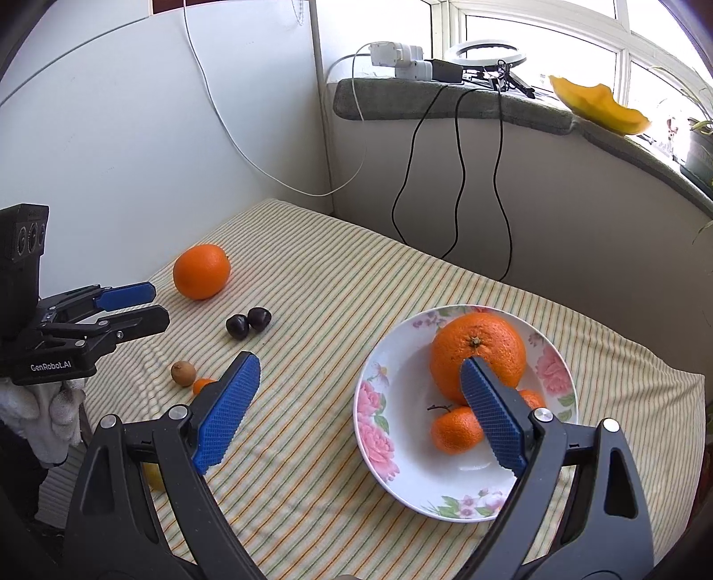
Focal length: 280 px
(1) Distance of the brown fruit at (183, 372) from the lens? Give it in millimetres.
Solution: Approximately 213 millimetres.
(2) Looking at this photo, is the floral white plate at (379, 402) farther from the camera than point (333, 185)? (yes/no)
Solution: no
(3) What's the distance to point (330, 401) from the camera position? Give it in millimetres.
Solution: The camera is 214 millimetres from point (330, 401).
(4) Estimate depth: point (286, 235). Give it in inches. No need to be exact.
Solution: About 15 inches.
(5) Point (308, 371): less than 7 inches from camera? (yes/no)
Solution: no
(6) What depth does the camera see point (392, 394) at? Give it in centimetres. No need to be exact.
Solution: 20 centimetres, roughly.
